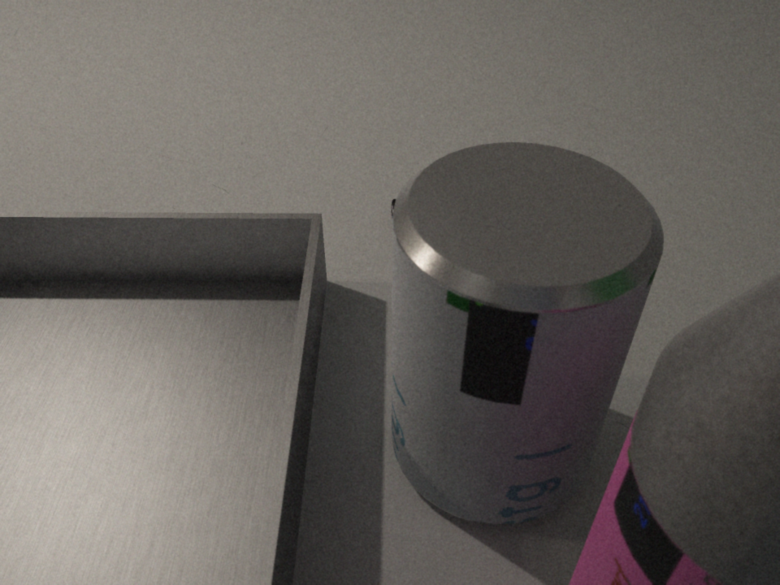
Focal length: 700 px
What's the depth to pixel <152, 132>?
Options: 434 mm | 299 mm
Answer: 434 mm
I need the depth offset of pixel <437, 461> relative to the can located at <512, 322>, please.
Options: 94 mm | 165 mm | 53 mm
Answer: 53 mm
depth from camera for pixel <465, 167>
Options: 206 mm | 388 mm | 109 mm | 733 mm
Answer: 206 mm
